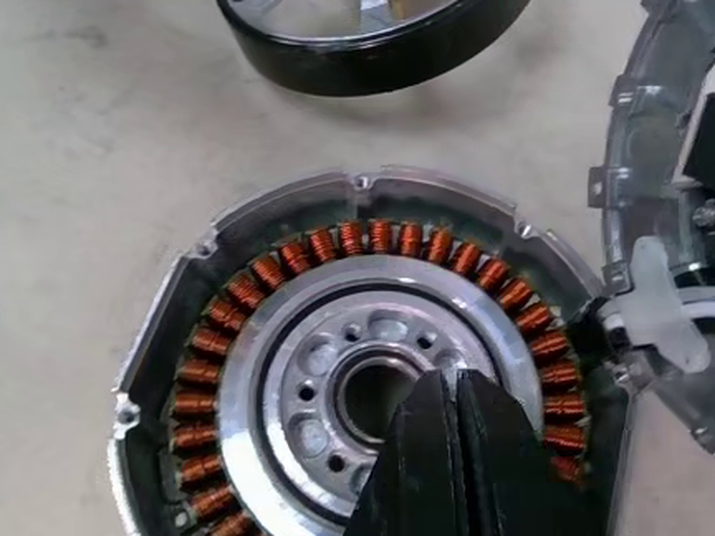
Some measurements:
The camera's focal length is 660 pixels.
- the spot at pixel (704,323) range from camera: 10.2 centimetres.
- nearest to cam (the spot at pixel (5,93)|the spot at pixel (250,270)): The spot at pixel (250,270).
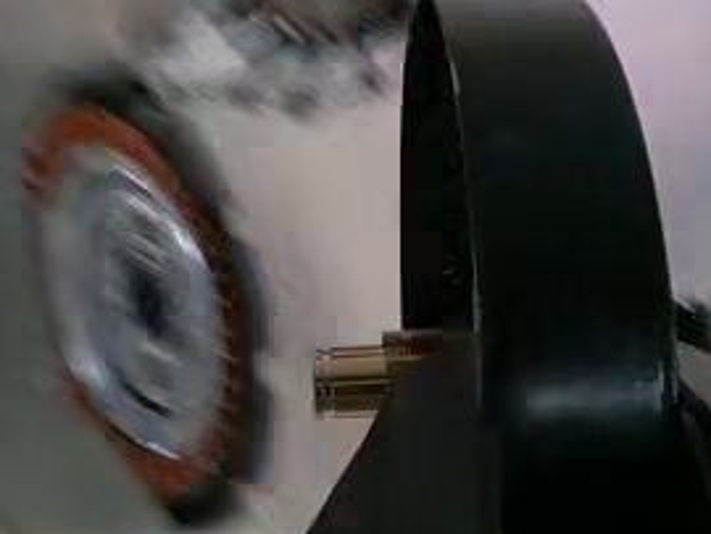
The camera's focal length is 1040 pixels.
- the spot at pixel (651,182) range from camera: 8.4 centimetres.
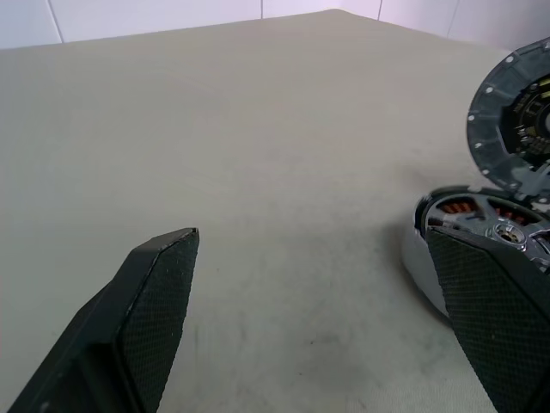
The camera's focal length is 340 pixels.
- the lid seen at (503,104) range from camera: 17.5 centimetres.
